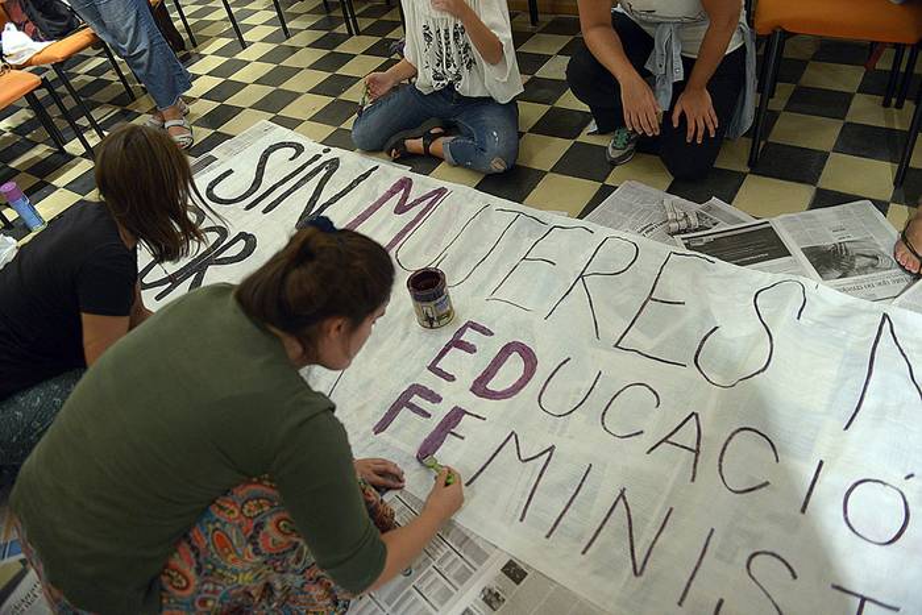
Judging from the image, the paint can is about 0.14 m long.
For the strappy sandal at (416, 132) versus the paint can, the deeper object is the strappy sandal.
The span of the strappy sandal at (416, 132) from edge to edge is 0.09 m.
